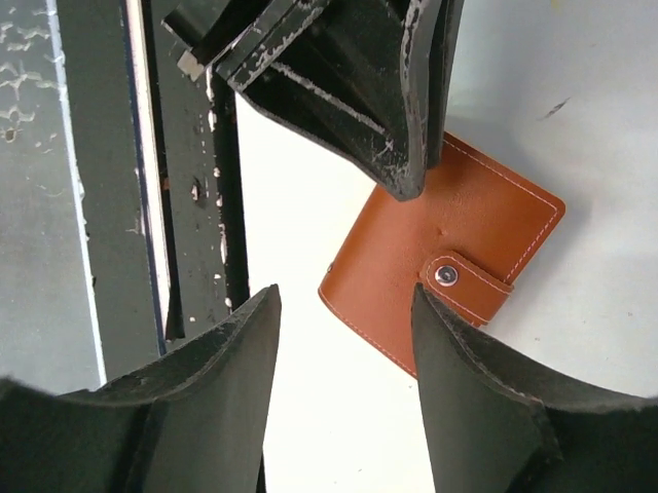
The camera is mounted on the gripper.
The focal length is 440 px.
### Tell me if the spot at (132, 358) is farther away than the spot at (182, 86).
Yes

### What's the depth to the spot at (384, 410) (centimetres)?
Roughly 24.9cm

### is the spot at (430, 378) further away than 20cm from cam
No

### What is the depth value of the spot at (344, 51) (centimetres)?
Roughly 13.3cm

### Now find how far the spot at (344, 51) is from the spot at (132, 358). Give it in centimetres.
Roughly 27.7cm

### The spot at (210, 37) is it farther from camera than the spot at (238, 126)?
No

